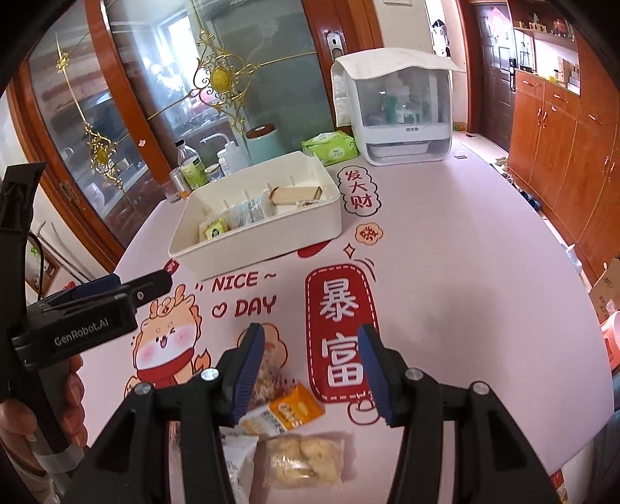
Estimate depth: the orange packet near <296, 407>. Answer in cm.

21.6 centimetres

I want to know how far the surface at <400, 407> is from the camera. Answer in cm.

6.5 centimetres

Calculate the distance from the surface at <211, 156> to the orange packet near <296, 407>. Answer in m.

0.782 metres

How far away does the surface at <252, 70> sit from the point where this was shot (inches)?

19.4 inches

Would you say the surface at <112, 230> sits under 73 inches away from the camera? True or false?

true

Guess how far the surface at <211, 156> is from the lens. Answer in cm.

69.7 centimetres

